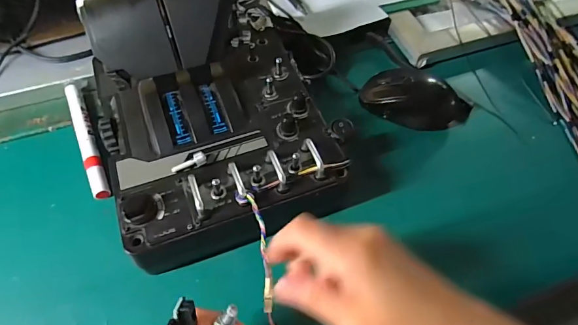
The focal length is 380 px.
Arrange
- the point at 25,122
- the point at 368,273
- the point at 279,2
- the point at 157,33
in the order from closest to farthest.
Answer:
the point at 368,273 < the point at 157,33 < the point at 25,122 < the point at 279,2

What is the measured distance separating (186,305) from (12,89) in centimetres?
33.0

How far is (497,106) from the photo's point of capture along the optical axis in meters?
0.417

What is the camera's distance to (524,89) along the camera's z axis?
0.428 m

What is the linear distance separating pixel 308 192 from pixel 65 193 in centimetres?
22.7

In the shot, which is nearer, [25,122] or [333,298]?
[333,298]

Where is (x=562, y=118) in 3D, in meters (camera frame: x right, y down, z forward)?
(0.294, -0.047, 0.405)

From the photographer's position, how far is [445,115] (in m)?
0.400

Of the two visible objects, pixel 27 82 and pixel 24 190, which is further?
pixel 27 82

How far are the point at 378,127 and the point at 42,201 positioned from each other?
33.2cm

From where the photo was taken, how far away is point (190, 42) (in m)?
0.314

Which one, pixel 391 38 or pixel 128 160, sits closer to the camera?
pixel 128 160

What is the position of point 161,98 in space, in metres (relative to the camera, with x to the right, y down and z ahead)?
(-0.113, -0.057, 0.335)

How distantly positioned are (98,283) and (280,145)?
184 mm

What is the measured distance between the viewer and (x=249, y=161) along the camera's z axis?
312mm

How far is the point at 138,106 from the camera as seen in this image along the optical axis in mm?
342

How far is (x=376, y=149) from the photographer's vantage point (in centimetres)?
39.0

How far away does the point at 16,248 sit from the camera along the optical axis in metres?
0.320

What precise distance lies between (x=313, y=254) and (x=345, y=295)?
1.03 inches

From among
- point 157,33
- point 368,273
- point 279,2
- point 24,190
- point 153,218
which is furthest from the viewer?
point 279,2

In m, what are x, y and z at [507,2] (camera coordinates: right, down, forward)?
(0.269, -0.196, 0.464)

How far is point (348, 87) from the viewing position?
426 mm

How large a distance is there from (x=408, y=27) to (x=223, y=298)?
360mm
